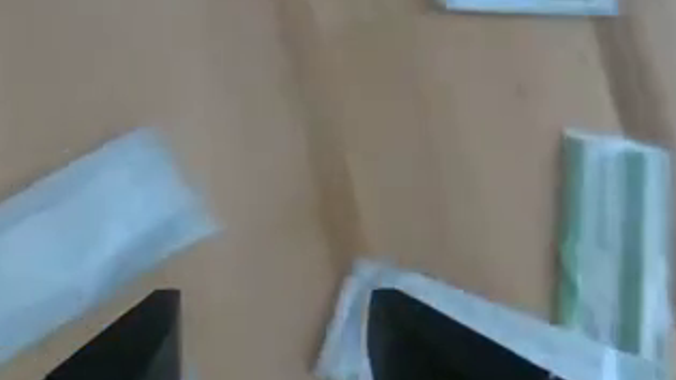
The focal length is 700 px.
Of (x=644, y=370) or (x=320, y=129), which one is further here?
(x=644, y=370)

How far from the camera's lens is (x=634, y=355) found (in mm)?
210

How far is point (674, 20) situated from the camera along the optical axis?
0.23 metres

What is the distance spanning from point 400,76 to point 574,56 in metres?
0.06

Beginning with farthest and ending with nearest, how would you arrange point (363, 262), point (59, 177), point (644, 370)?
point (644, 370), point (363, 262), point (59, 177)

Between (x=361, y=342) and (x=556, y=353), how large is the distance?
5.6 cm

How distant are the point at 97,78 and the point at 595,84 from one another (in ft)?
0.47

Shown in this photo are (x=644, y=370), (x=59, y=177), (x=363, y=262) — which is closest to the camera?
(x=59, y=177)

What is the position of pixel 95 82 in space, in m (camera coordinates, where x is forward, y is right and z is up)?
(0.172, -0.062, 0.028)

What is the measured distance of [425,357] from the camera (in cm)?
8.6

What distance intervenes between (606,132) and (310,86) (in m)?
0.09

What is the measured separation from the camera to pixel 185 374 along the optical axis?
0.556 ft

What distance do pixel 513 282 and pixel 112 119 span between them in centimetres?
11.8

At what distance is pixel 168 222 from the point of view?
0.17 metres

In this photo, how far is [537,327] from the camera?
20.1cm

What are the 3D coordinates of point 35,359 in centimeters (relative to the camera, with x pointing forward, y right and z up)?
(15.8, -7.3, -4.1)

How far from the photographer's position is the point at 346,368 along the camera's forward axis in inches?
7.17

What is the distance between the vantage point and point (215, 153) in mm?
180

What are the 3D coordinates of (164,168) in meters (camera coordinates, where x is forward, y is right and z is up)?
(0.175, -0.045, 0.006)

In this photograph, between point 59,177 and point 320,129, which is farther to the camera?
point 320,129

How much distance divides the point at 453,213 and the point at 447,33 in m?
0.05

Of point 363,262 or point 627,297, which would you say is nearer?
point 363,262

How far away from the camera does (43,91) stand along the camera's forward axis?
0.17m
